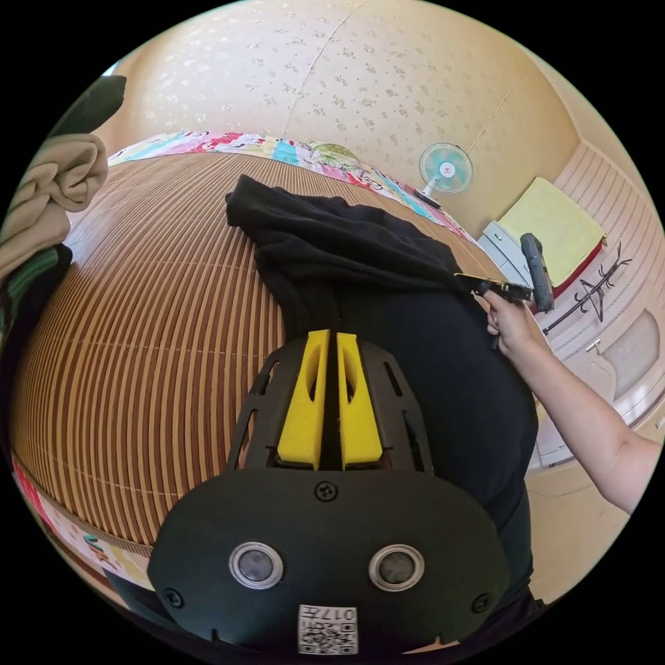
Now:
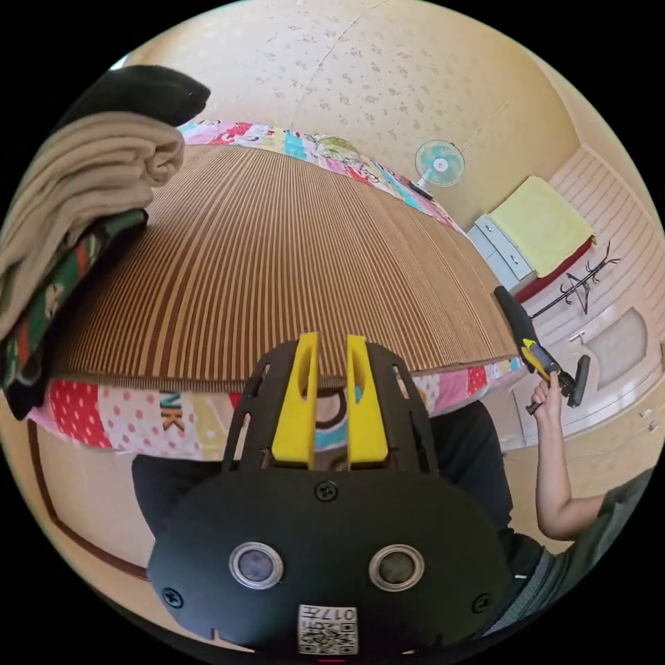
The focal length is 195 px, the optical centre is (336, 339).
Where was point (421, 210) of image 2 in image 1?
[431, 219]
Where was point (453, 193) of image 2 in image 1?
[461, 200]
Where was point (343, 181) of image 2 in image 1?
[342, 188]
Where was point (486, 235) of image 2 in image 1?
[496, 244]
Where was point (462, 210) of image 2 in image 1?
[471, 218]
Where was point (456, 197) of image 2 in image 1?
[463, 205]
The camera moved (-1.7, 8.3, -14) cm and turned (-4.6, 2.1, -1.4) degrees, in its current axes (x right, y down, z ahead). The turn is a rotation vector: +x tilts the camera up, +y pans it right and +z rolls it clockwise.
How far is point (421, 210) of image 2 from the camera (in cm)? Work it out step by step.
In image 1: (431, 219)
Lens distortion: too large to triangulate
Depth by eye: about 89.5 cm
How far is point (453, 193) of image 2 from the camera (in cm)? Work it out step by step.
In image 1: (461, 200)
Lens distortion: too large to triangulate
Depth by eye: about 145.2 cm
